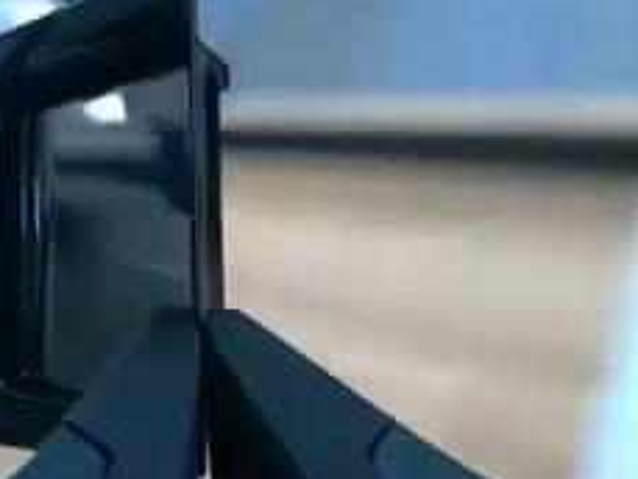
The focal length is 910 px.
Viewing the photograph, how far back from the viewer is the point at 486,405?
0.420 meters

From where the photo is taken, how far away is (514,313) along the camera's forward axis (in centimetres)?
43.6

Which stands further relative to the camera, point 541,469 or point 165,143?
point 541,469

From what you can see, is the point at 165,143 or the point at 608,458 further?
the point at 608,458

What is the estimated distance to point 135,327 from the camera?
134 millimetres

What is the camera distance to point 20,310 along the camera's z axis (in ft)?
0.475

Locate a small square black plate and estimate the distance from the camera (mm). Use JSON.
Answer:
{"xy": [82, 215], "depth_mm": 141}

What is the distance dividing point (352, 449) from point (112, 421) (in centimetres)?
1.9

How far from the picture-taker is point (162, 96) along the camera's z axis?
134 millimetres

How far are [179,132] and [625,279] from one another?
0.320m

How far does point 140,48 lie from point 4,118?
0.033m

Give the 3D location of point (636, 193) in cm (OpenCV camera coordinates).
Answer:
(13.5, -2.1, 43.2)

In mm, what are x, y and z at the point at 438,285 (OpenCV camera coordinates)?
(55, 21, 463)

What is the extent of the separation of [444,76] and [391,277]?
4.351 feet

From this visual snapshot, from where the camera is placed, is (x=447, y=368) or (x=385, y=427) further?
(x=447, y=368)

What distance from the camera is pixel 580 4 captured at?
1.662 metres

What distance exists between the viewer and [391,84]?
5.930 feet

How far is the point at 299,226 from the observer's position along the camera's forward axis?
0.530m
